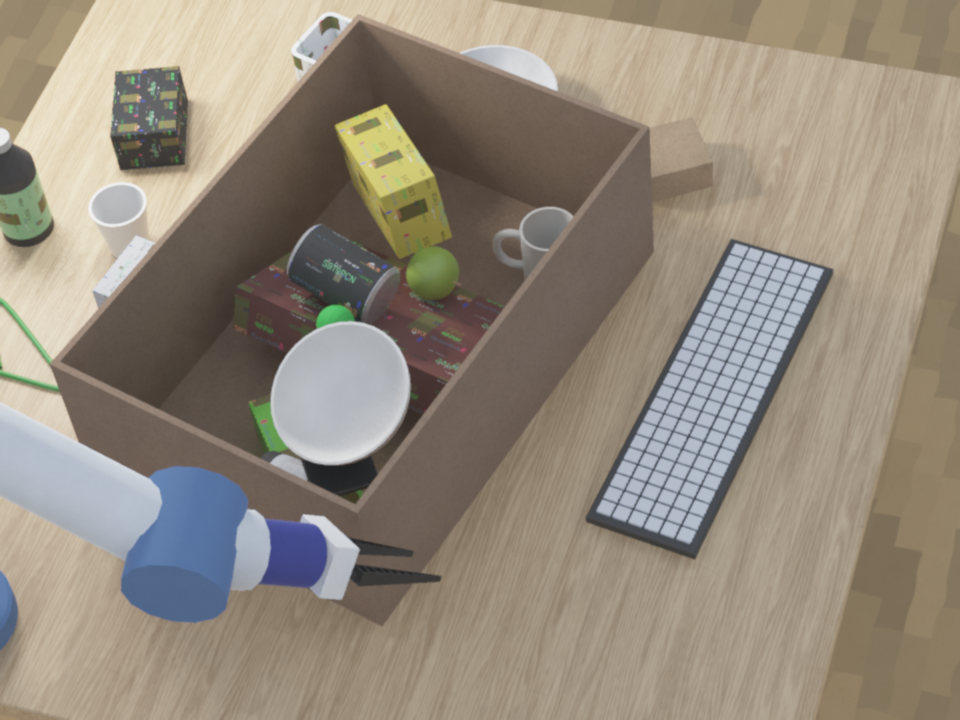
| straight-line distance the cup @ (120, 215) to the box @ (393, 181) | 43 cm. |
| the can @ (343, 273) distance from lens | 261 cm. |
| farther of pixel (56, 58) and the cup @ (120, 215) | Pixel (56, 58). |
| the box @ (393, 181) z distance from camera | 265 cm. |
| distance camera to pixel (243, 596) | 258 cm. |
| camera depth of pixel (136, 719) | 249 cm. |
| distance camera to pixel (732, 223) | 285 cm. |
| viewer distance to pixel (717, 442) | 263 cm. |
